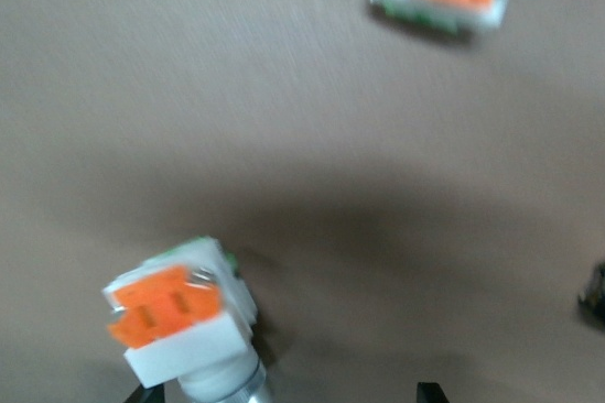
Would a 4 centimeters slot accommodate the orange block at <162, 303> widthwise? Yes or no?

yes

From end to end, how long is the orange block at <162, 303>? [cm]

3.4 centimeters

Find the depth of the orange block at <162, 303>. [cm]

12.6 centimeters

